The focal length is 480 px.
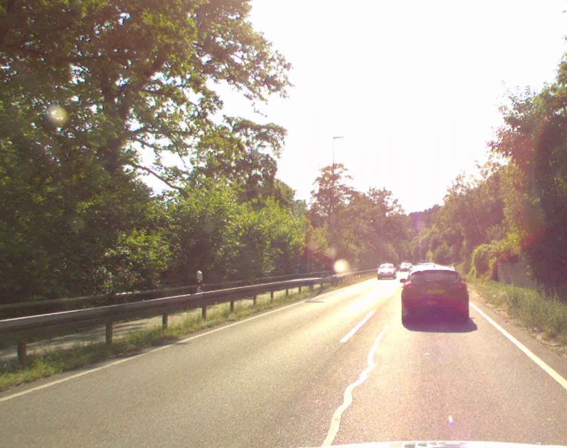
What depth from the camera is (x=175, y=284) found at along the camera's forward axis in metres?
19.7

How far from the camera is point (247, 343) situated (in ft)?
32.3

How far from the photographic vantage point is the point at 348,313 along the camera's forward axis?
15090mm

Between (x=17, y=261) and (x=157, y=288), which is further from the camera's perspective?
(x=157, y=288)

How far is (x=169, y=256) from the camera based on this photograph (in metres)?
18.8

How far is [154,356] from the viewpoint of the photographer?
9057mm

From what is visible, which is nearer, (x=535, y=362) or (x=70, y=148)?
(x=535, y=362)

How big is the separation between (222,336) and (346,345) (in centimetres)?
325

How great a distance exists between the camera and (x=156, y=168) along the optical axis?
3102 cm

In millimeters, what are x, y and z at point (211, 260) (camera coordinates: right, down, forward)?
(-2644, 1522, 21385)

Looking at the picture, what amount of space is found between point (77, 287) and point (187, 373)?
8.37m

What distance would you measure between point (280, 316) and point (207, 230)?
336 inches

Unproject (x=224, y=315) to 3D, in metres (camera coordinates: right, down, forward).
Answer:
(-1.54, 2.66, 15.09)

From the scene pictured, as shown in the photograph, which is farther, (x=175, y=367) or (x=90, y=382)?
(x=175, y=367)

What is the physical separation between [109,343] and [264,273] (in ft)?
57.8

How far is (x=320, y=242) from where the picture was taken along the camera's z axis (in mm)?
43361

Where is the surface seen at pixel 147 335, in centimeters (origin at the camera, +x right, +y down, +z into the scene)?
(-260, 229, 1099)

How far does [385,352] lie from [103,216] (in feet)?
41.9

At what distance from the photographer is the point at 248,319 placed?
14099 millimetres

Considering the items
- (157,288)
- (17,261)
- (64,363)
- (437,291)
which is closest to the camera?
(64,363)

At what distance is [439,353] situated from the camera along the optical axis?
7521 millimetres

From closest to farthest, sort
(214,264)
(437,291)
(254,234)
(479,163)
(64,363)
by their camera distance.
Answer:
1. (64,363)
2. (437,291)
3. (214,264)
4. (254,234)
5. (479,163)

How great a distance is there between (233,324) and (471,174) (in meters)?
47.3
